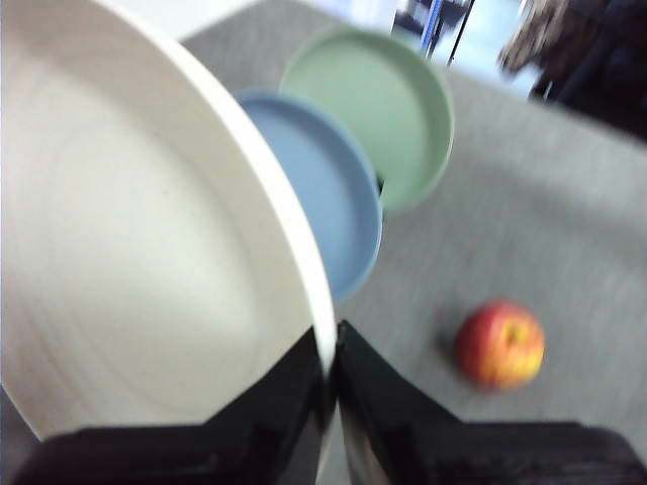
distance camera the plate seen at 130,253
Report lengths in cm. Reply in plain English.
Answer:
Estimated at 16.5 cm.
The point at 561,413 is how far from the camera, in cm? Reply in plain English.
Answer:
That's 42.8 cm.
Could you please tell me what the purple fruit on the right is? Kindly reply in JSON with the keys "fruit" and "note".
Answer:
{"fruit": "apple", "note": "The fruit on the right is red and yellow, not purple."}
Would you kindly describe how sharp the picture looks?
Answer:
Rather soft and blurry.
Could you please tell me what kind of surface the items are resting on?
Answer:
A plain grey surface.
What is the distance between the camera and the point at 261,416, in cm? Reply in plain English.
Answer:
The point at 261,416 sits about 8.1 cm away.
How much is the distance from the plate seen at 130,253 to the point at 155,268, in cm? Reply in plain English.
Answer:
That's roughly 1.1 cm.
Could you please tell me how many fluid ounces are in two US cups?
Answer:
16 fluid ounces.
